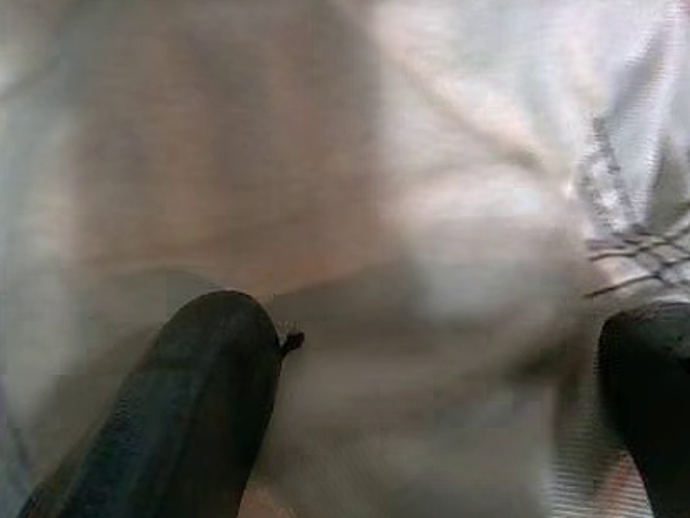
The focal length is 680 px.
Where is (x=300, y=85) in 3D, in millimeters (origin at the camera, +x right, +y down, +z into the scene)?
(-7, -29, 113)

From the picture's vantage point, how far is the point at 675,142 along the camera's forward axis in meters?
0.125

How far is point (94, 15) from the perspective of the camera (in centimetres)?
11.8

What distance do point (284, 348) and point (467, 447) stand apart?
3.1 cm

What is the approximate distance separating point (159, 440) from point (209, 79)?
6.9 centimetres

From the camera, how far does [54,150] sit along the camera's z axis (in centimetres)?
11.1

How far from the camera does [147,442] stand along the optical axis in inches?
2.50

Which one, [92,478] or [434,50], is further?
[434,50]

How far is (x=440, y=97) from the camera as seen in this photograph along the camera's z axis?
0.362 feet

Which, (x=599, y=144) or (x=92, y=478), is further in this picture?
(x=599, y=144)

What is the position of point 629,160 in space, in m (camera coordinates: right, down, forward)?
(0.049, -0.017, 0.114)

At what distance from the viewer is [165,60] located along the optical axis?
0.377ft

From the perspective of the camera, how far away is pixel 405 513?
86 mm

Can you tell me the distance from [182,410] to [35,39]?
8.1cm

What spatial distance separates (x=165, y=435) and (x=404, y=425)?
0.038m

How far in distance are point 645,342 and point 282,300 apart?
0.052m

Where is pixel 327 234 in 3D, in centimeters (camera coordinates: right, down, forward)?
(-0.3, -0.4, 10.5)

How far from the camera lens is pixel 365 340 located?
0.100m

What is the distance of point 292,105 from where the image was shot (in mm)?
112

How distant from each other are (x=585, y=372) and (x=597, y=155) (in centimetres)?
3.7
